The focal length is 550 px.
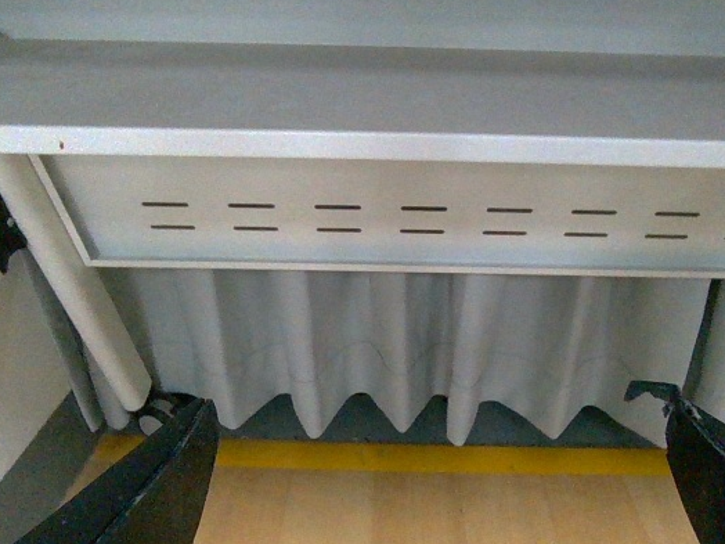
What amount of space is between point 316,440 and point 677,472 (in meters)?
0.80

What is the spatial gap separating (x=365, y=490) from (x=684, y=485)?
73.5cm

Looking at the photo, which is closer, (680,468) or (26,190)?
(680,468)

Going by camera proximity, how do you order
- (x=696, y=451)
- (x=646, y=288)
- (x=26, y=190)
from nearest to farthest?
1. (x=696, y=451)
2. (x=26, y=190)
3. (x=646, y=288)

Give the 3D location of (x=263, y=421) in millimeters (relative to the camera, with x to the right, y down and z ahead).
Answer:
(-154, 233, 860)

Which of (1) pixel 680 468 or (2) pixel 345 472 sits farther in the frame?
(2) pixel 345 472

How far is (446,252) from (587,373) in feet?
1.16

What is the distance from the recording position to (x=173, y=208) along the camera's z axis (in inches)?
22.30

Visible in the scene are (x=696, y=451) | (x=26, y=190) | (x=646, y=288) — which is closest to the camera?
(x=696, y=451)

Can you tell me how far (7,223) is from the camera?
0.56 m

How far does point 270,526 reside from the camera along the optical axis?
720mm

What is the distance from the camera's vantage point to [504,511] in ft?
2.43

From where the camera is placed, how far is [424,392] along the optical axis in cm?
83.8

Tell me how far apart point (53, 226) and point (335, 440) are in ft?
1.65

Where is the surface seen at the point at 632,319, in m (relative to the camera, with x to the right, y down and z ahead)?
(0.360, 0.062, 0.718)

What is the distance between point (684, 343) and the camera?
2.281 feet

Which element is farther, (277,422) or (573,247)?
(277,422)

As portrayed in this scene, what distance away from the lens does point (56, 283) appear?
1.919 ft

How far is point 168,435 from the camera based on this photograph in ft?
0.28

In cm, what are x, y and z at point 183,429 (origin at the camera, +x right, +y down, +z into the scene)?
(-2.8, 2.5, 8.8)

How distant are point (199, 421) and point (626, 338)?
2.486 feet

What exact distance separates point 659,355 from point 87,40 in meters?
0.77

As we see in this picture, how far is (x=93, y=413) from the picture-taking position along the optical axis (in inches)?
32.23
